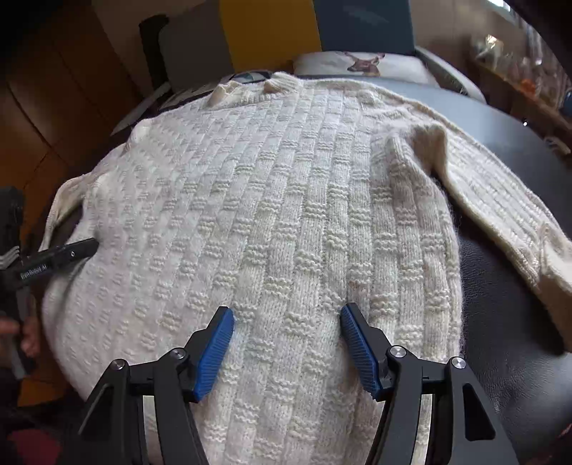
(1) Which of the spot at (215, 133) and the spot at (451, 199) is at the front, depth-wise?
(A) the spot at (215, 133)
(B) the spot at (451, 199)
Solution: B
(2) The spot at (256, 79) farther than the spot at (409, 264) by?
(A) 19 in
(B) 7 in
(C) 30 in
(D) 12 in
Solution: A
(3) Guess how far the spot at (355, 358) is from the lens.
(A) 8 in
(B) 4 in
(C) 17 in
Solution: B
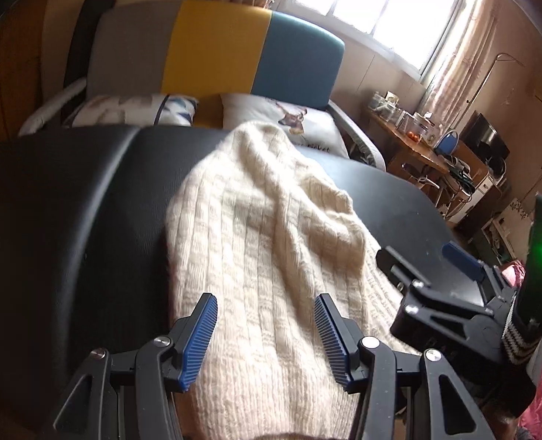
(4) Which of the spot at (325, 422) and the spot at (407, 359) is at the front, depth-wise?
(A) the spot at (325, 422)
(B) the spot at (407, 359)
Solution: B
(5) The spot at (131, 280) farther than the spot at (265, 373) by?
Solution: 3 in
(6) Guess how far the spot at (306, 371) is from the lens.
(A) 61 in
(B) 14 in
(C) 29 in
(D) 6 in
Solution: D
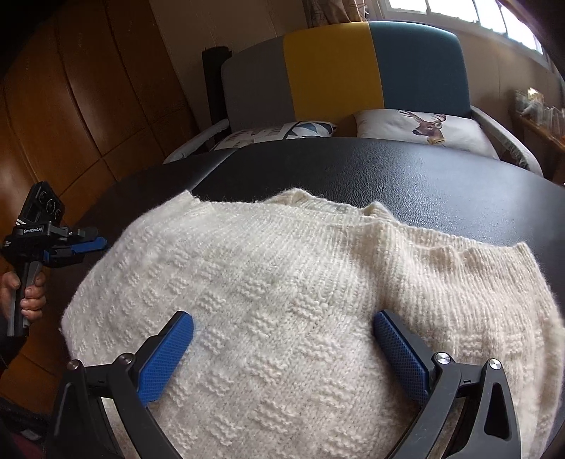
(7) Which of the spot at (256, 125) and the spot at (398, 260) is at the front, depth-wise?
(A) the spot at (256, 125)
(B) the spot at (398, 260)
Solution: B
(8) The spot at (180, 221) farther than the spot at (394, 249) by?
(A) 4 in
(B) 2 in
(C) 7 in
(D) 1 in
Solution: A
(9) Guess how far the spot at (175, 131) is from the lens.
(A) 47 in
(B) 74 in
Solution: A
